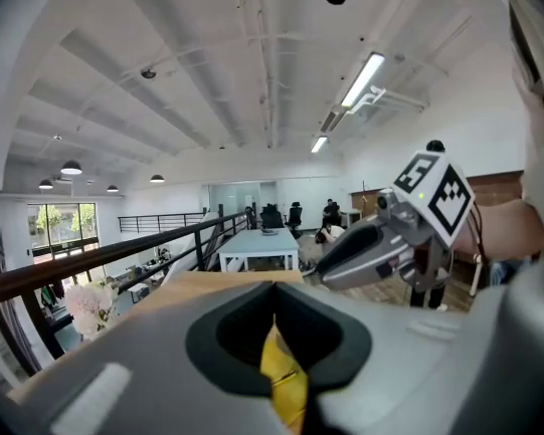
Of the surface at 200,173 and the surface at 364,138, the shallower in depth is the surface at 364,138.
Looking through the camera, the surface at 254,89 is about 9ft away.
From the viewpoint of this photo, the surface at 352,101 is 7ft away.
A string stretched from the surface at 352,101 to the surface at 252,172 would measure 14ft.
